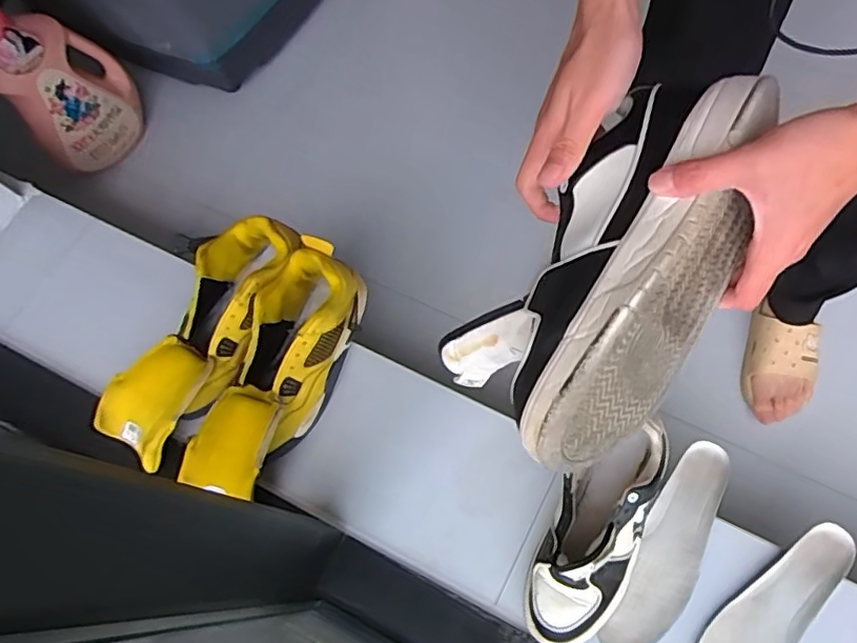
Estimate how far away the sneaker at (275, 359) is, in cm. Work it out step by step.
Edges: (331, 244), (216, 494)
True size parallel to the image plane ≈ 34.8 cm
Apparent size = √((331 − 216)² + (494 − 244)²) = 275 px
Focal length ≈ 600 px
Distance = focal length × true size / apparent size = 600 × 34.8 / 275 = 75.9 cm
